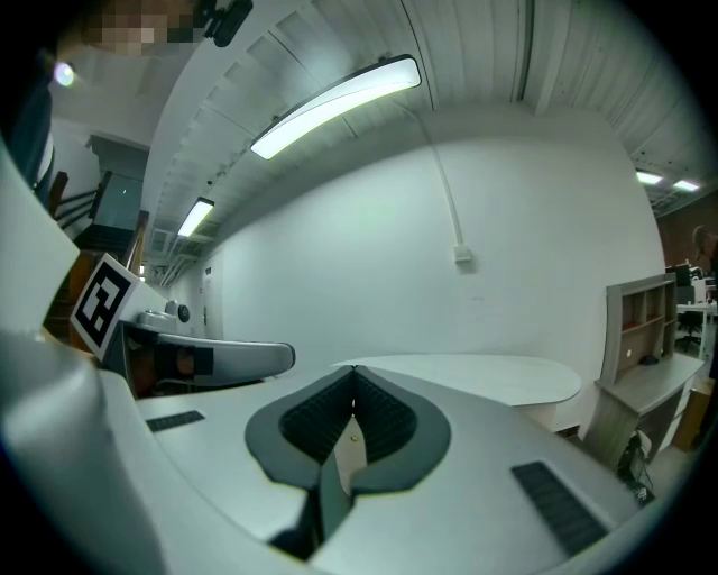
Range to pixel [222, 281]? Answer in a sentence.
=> Along the camera's viewing axis, pixel [222, 281] is 2.30 m out.
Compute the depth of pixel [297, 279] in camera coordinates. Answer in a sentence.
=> Along the camera's viewing axis, pixel [297, 279] is 1.49 m out.
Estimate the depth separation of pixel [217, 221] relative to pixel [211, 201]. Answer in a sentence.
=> Relative to pixel [211, 201], pixel [217, 221] is further back by 0.97 m.
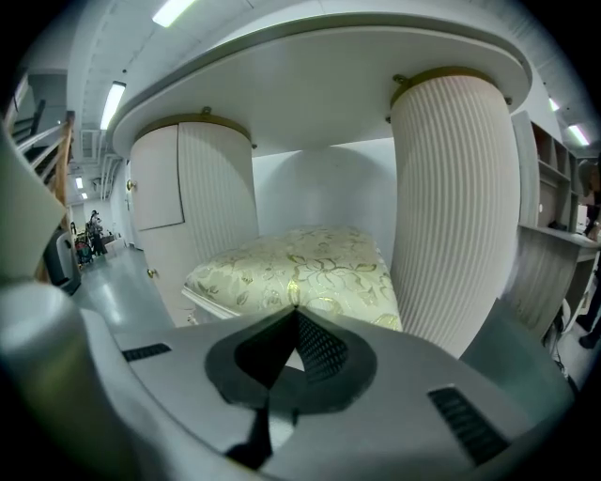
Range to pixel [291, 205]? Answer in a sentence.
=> Along the camera's viewing axis, pixel [291, 205] is 0.74 m out.
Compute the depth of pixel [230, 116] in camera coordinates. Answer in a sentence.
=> Along the camera's viewing axis, pixel [230, 116] is 0.28 m out.
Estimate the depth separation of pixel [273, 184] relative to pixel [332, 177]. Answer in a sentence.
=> Relative to pixel [332, 177], pixel [273, 184] is further back by 0.11 m.
